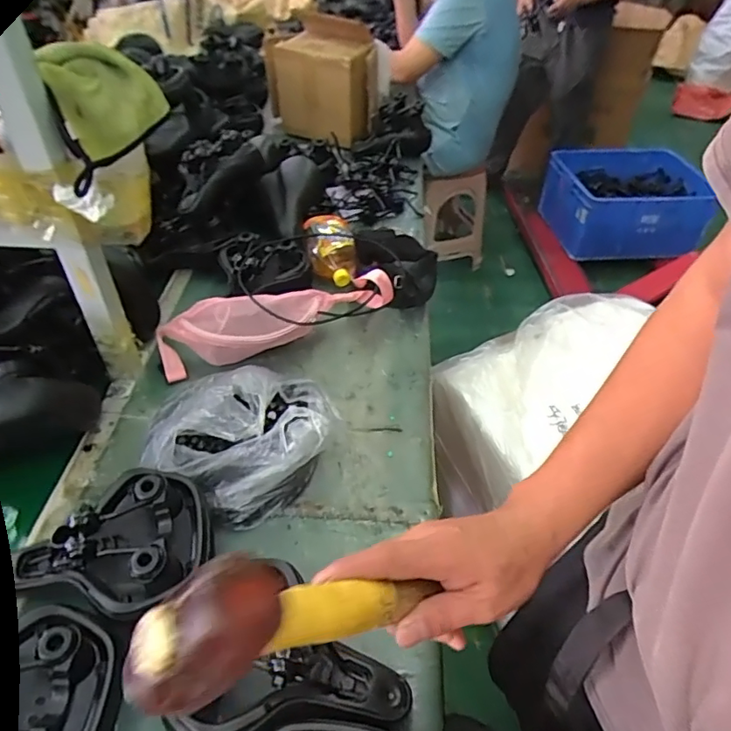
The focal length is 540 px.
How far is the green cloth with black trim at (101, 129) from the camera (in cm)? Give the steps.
Edge pixels: (41, 47), (84, 196)
True size ≈ 20.1 cm
Size in pixels = √((84 - 41)² + (196 - 47)²) = 155 px
Depth = focal length × true size / size in pixels = 540 × 20.1 / 155 = 70.0 cm
